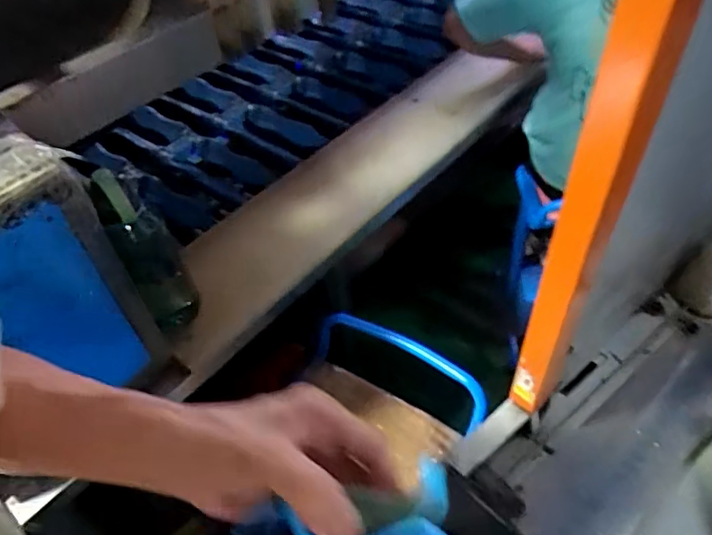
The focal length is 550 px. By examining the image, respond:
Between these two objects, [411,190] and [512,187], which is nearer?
[411,190]

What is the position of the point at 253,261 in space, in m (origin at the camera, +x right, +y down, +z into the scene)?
(-0.241, -0.014, 1.278)

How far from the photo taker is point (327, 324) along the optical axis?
1140mm

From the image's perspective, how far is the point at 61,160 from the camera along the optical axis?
2.151 feet

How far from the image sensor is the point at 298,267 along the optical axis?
1.265 metres

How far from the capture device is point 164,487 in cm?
32.4

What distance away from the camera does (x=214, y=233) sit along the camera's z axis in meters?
1.251

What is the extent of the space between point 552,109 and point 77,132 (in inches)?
41.56

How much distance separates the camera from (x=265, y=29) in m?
1.148

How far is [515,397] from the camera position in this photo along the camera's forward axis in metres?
0.682

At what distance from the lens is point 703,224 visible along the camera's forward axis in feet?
2.645

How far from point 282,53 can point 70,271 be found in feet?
5.436

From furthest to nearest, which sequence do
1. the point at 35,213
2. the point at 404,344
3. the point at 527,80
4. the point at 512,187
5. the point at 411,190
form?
1. the point at 512,187
2. the point at 527,80
3. the point at 411,190
4. the point at 404,344
5. the point at 35,213

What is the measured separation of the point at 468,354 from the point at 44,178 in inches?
59.06

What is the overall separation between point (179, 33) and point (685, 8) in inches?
37.29

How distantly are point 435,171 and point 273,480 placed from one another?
1151mm

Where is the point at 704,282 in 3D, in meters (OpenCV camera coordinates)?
(0.517, 0.023, 0.815)

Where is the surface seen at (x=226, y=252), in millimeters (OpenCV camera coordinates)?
(-300, -34, 1268)

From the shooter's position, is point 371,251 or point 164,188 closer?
point 164,188

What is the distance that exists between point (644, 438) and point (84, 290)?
2.531ft

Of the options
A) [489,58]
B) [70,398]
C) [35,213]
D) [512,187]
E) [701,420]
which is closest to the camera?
[70,398]

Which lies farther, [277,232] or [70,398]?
[277,232]

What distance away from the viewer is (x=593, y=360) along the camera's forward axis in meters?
0.831
